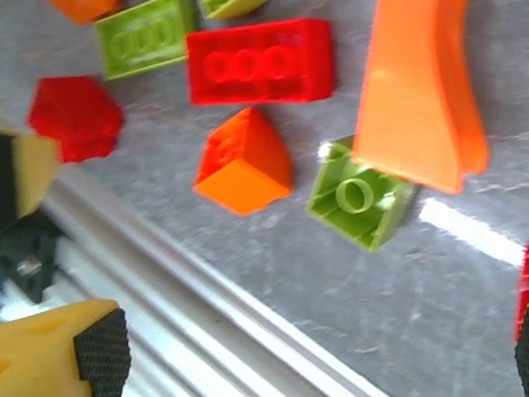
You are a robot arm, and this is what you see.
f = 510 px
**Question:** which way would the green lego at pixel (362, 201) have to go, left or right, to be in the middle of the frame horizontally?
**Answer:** left

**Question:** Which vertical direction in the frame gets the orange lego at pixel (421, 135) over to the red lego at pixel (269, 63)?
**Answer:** up

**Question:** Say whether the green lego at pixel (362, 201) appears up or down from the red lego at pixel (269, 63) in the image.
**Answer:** down

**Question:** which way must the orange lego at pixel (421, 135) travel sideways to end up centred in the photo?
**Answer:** left

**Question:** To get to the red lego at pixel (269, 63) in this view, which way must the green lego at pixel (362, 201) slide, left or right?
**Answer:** left

